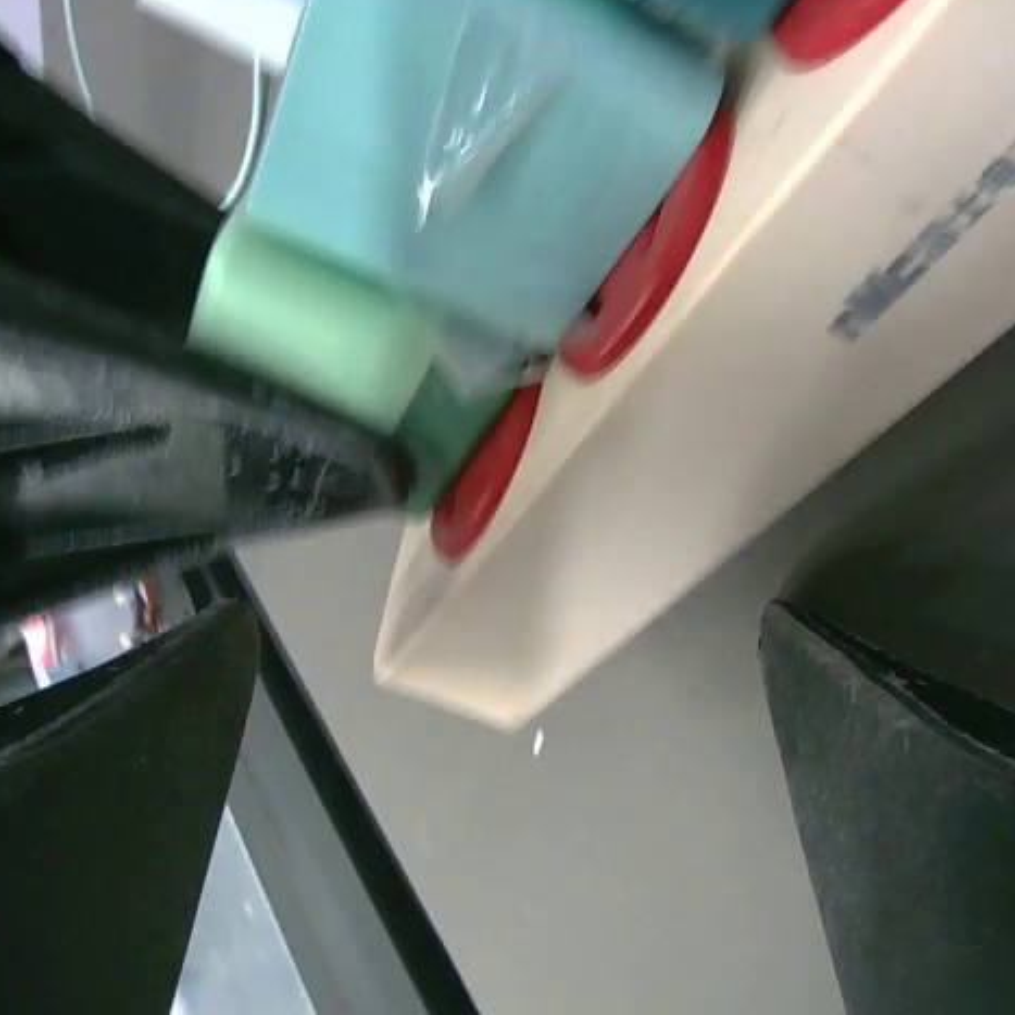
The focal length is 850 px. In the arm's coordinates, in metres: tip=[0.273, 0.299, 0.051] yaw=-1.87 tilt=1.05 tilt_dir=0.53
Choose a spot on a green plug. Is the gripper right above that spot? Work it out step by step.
Green plug: at (303, 309)
Spot straight below the gripper: (508, 615)
Gap right in the picture ~ 0.001 m
Gap up in the picture ~ 0.052 m
Picture right, in the arm's axes = (cos(yaw), sin(yaw)) = (cos(-1.87), sin(-1.87)) = (-0.295, -0.956)
Picture up, in the arm's axes = (-sin(yaw), cos(yaw)) = (0.956, -0.295)
Move = gap right * picture right + gap up * picture up = 0.001 * (-0.295, -0.956) + 0.052 * (0.956, -0.295) = (0.049, -0.016) m
Goal = tip + move = (0.273, 0.299) + (0.049, -0.016) = (0.322, 0.283) m
Length of the move = sqrt(0.049**2 + (-0.016)**2) = 0.052 m
Lined up (within 0.02 m)? 0.052 >= 0.02, so no
